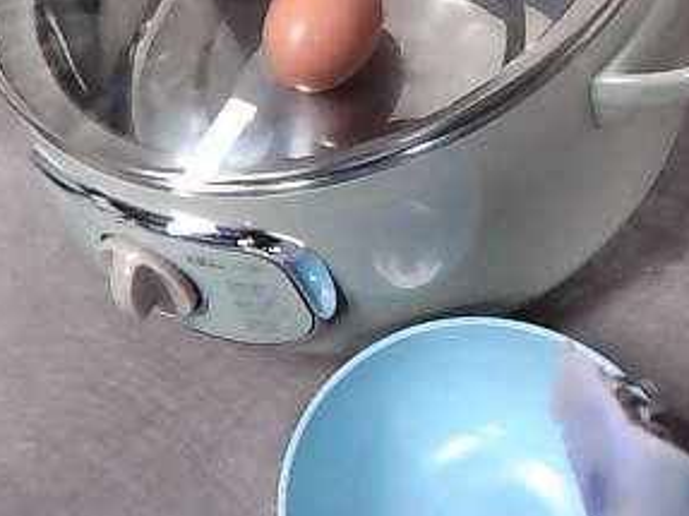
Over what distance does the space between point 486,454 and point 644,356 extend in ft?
0.227

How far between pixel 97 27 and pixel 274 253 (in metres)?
0.151

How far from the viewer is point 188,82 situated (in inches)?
18.42

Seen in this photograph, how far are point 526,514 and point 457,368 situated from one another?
0.169 feet

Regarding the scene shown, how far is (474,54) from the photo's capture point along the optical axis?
0.459m

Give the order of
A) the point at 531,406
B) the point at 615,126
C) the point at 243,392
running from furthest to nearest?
1. the point at 243,392
2. the point at 531,406
3. the point at 615,126

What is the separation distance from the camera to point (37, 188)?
19.78 inches

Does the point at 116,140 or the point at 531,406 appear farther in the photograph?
the point at 531,406

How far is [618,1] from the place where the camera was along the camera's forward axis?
12.38 inches

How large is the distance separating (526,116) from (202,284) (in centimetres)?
11.5

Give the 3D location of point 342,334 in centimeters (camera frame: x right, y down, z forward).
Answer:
(-0.1, 2.6, 37.7)

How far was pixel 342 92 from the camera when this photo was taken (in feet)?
1.494

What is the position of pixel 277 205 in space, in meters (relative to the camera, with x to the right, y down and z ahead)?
(-0.019, -0.015, 0.316)

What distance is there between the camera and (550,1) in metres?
0.429

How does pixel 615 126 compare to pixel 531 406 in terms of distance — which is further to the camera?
pixel 531 406

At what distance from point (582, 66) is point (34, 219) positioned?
0.917ft

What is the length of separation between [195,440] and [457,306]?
0.121m

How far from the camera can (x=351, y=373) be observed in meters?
0.368

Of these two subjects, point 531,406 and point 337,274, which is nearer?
point 337,274

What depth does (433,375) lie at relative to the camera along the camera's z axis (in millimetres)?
380

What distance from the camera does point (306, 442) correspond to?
14.24 inches

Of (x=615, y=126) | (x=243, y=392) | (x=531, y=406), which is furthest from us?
(x=243, y=392)

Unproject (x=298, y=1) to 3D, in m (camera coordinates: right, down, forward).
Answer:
(-0.017, -0.099, 0.412)
